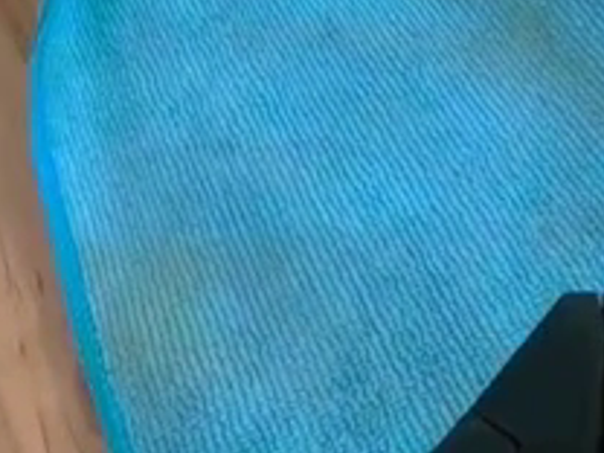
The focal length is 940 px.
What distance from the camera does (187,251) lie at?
0.23m

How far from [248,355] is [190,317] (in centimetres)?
1.8

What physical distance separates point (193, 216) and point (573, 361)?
0.16 m

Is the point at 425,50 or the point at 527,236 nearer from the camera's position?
the point at 527,236

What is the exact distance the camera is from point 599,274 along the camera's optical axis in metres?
0.19

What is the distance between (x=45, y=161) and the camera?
255 mm

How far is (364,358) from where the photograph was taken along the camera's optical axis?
203 millimetres

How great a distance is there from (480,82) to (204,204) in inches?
2.88

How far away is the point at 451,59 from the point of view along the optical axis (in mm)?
235

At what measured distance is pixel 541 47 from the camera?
225 millimetres

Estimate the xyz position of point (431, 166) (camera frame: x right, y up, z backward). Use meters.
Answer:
(0.031, 0.014, -0.221)

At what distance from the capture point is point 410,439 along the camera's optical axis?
189mm

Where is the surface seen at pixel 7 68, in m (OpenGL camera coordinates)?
(-0.081, 0.045, -0.288)

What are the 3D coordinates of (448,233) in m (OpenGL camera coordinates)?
(0.033, -0.002, -0.211)

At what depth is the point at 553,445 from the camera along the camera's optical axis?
0.218ft

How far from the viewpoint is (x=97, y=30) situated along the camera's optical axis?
10.93 inches

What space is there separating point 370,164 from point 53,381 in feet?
0.28

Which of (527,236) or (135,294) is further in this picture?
(135,294)

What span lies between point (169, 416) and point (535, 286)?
0.08 metres

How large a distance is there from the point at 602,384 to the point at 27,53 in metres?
0.24
